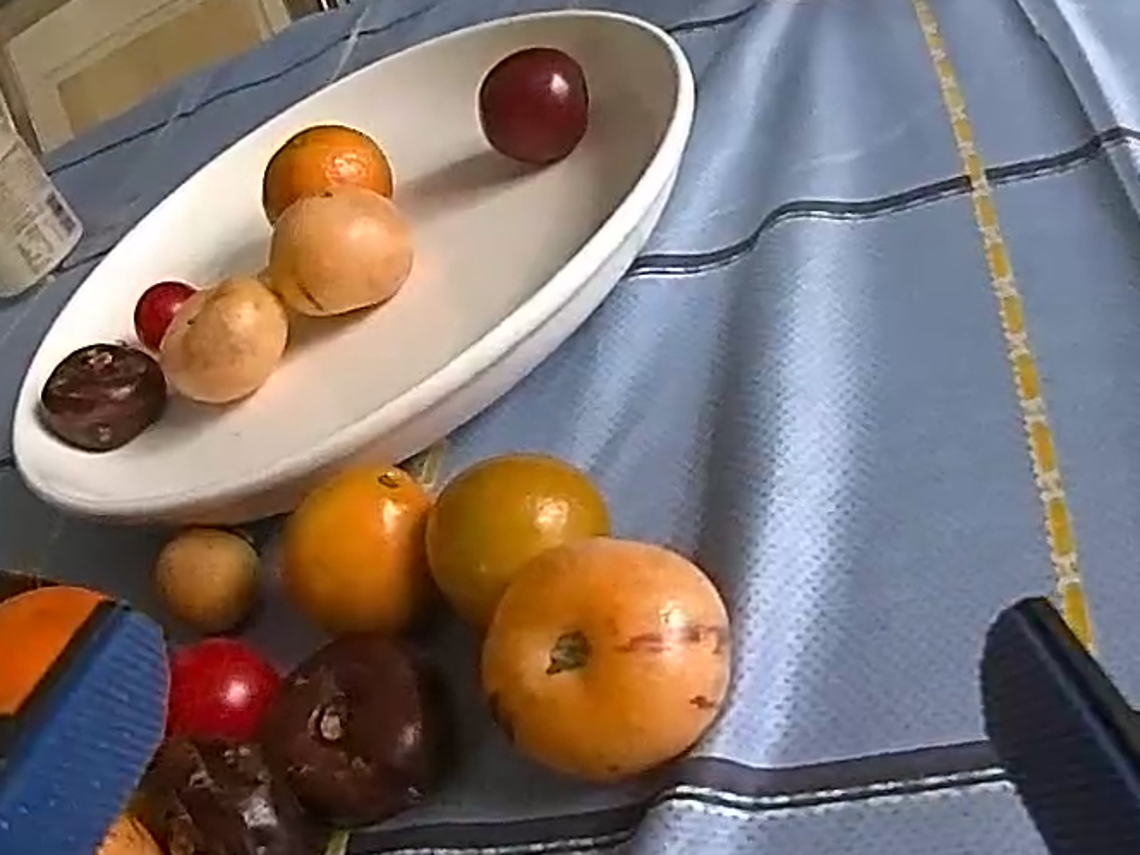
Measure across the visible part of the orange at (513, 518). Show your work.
Actual size ≈ 3.6 cm
Edge pixels: (434, 577), (577, 471)
Apparent size = √((577 - 434)² + (577 - 471)²) = 178 px
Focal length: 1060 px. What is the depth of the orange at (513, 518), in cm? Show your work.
Distance from the camera = focal length × actual size / apparent size = 1060 × 3.6 / 178 = 21.4 cm
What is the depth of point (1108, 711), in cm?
8.1
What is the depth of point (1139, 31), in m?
0.289
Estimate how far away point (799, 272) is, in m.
0.265
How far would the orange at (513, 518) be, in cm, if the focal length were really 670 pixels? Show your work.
Distance from the camera = focal length × actual size / apparent size = 670 × 3.6 / 178 = 13.6 cm
